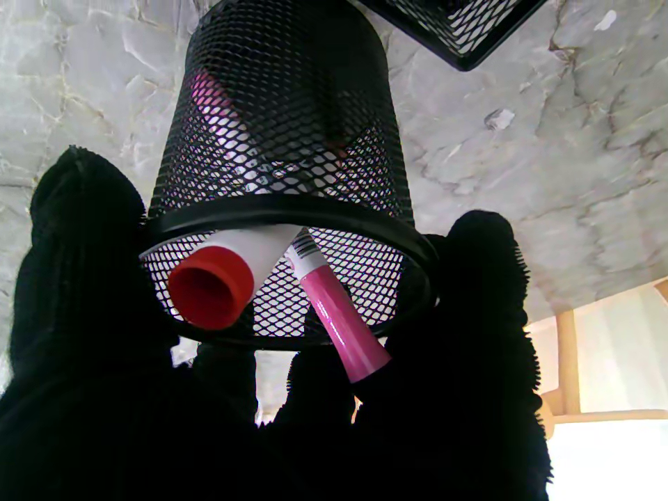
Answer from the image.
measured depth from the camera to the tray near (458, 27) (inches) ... 4
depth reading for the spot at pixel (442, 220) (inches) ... 10
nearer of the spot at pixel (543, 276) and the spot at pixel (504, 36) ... spot at pixel (504, 36)
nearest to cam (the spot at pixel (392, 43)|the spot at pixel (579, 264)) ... spot at pixel (392, 43)
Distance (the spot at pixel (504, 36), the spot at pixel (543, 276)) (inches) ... 11
